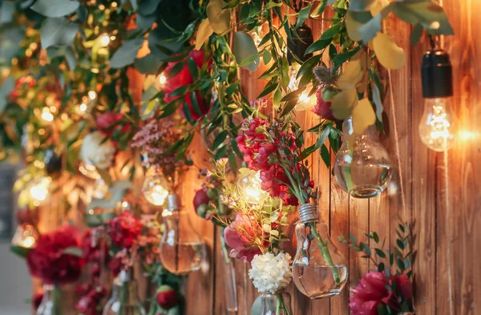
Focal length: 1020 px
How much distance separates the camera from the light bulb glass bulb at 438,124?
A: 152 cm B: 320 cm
A: 152 cm
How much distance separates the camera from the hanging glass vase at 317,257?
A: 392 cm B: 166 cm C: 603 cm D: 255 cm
B: 166 cm
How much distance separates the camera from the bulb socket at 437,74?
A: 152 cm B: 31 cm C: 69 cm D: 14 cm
A: 152 cm
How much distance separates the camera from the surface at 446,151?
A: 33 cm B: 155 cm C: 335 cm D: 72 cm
B: 155 cm
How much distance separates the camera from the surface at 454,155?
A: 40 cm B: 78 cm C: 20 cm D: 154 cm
D: 154 cm
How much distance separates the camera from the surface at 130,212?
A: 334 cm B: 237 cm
B: 237 cm
